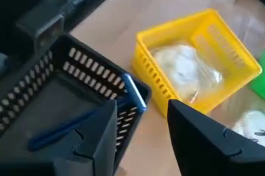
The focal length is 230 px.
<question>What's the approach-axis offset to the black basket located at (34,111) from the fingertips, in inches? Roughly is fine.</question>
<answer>About 4 inches.</answer>
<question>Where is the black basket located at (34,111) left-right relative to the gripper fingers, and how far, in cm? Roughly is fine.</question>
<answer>Approximately 10 centimetres left.</answer>
